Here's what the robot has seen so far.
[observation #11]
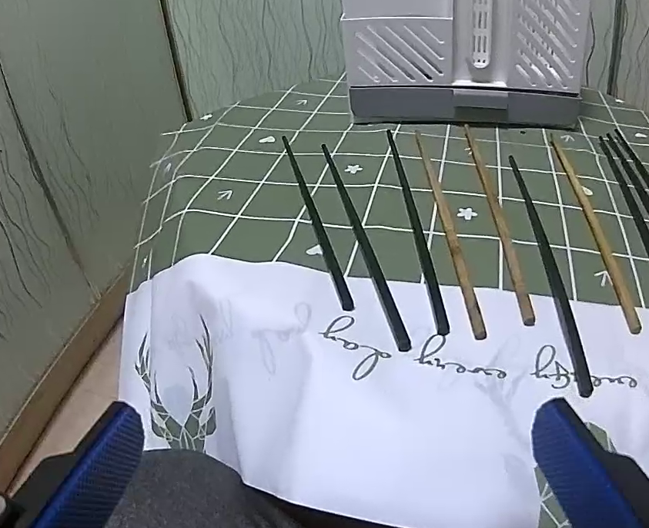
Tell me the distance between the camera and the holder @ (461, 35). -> 39 cm.
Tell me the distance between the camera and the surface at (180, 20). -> 90 cm.
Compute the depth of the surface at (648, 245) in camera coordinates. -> 28 cm.
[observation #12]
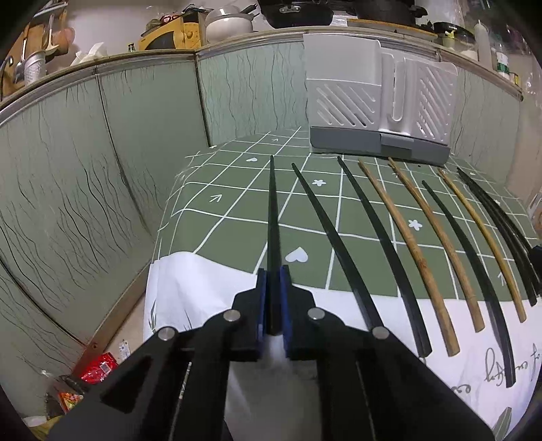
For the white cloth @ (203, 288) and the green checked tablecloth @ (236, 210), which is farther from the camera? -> The green checked tablecloth.
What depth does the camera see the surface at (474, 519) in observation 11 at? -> 18 cm.
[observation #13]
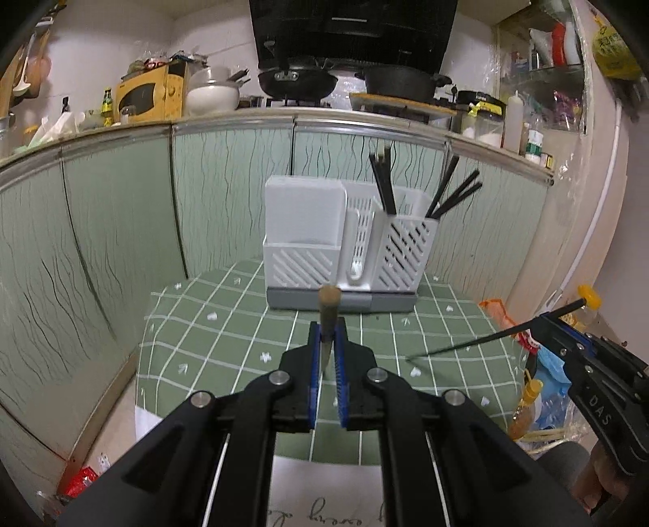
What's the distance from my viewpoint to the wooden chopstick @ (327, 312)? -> 10 cm.
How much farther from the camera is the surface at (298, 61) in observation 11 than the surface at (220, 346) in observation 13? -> 59 cm.
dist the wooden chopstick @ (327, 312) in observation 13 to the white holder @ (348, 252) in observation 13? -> 25 cm.
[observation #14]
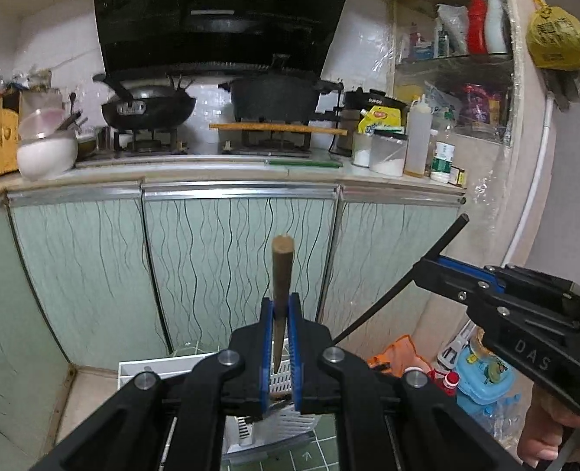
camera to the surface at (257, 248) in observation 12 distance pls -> 15 cm.
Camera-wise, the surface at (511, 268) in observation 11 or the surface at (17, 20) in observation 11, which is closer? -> The surface at (511, 268) in observation 11.
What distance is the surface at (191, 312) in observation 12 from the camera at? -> 12 cm.
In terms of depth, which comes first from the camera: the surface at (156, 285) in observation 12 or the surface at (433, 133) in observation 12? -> The surface at (156, 285) in observation 12.
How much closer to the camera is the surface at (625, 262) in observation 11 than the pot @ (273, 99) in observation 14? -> 42 cm.
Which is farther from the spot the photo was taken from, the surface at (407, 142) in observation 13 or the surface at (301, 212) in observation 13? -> The surface at (407, 142) in observation 13.
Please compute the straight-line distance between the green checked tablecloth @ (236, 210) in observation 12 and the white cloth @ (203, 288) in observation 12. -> 8 cm.
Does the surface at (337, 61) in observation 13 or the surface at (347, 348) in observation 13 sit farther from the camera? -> The surface at (337, 61) in observation 13.
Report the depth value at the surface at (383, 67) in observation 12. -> 19 cm.
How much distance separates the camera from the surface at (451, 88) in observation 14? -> 74 cm.
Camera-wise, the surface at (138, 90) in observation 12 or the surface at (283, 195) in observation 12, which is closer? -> The surface at (283, 195) in observation 12.
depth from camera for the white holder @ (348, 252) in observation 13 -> 34 cm.
